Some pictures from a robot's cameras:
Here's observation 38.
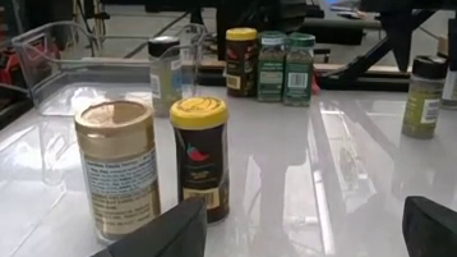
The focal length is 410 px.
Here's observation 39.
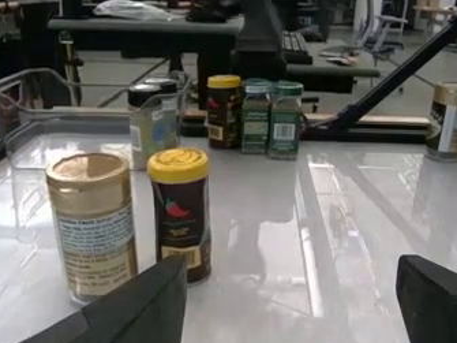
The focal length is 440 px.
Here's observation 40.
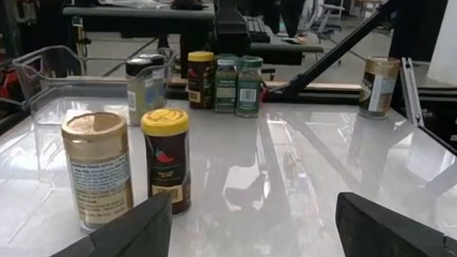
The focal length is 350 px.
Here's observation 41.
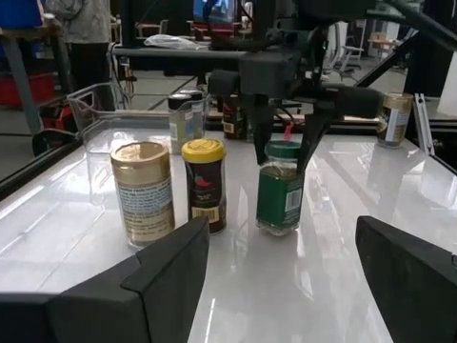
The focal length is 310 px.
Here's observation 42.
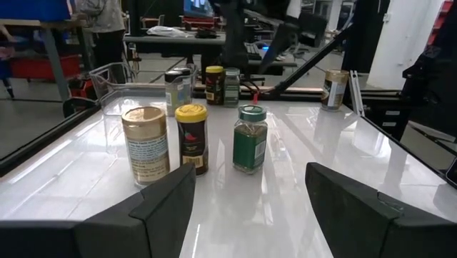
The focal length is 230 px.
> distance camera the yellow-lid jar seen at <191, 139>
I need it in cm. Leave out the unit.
34.9
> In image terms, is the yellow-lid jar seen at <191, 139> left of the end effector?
Yes
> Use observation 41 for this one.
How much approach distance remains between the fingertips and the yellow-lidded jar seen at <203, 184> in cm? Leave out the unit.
22.6
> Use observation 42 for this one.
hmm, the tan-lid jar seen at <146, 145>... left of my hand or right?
left
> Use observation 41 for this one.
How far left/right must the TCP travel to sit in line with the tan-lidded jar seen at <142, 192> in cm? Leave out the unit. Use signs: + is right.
-12.6
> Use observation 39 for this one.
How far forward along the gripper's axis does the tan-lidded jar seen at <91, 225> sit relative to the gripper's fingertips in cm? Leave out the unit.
19.0
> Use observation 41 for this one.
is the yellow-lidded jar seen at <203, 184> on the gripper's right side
No
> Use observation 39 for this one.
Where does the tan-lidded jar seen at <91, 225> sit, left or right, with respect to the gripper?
left
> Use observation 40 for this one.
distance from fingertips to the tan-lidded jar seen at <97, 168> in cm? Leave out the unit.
23.9
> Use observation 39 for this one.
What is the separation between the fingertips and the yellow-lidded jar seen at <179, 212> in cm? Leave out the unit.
24.8
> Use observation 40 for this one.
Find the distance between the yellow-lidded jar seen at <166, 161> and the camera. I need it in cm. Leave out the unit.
34.9
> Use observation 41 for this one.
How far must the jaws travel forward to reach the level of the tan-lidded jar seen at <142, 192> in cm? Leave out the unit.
19.0
